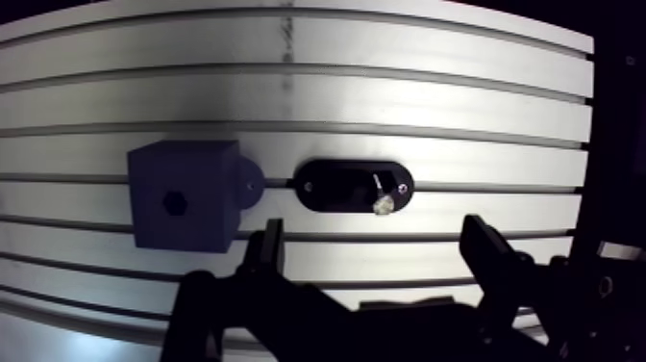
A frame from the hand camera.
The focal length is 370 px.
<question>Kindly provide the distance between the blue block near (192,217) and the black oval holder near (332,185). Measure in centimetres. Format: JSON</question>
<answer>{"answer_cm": 12.0}</answer>
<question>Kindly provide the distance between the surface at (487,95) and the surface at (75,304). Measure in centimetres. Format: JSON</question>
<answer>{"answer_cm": 49.9}</answer>
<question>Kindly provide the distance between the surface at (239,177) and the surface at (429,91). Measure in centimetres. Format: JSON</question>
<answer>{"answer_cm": 18.1}</answer>
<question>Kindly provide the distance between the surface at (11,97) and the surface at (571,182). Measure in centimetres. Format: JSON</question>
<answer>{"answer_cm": 62.0}</answer>
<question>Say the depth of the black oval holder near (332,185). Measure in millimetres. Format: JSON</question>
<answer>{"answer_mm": 313}</answer>
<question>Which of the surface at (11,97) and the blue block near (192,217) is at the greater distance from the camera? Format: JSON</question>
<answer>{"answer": "surface at (11,97)"}</answer>
